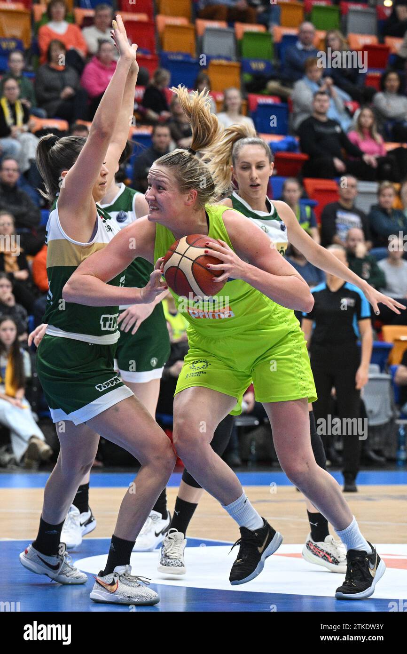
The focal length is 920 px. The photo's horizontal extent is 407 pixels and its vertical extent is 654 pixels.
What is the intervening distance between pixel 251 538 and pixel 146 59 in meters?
11.1

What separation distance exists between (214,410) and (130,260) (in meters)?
0.70

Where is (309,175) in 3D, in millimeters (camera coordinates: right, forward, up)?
(1515, 13250, 2169)

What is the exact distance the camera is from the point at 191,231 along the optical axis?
11.7ft

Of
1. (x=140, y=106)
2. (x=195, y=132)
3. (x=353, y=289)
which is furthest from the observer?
(x=140, y=106)

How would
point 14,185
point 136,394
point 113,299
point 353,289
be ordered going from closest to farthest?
1. point 113,299
2. point 136,394
3. point 353,289
4. point 14,185

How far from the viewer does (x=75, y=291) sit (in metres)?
3.41

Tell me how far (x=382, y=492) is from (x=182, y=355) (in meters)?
2.72

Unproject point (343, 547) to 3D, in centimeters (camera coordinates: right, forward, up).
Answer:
(69, 453, -108)

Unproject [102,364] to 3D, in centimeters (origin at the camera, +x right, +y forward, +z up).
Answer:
(-40, 365, -15)

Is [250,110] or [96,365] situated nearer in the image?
[96,365]

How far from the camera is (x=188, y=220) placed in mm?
3553

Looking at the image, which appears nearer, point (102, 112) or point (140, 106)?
point (102, 112)

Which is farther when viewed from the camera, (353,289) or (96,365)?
(353,289)

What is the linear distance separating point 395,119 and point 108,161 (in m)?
11.5

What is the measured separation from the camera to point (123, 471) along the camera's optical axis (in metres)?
9.12

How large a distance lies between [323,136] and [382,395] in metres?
4.61

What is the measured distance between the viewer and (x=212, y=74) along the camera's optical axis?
46.4 feet

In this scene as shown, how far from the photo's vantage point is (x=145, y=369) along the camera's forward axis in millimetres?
5113

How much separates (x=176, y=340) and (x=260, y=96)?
6.01 meters

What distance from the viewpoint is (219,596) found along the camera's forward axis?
3578mm

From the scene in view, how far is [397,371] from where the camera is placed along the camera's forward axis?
1045cm

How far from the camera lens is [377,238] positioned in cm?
1273
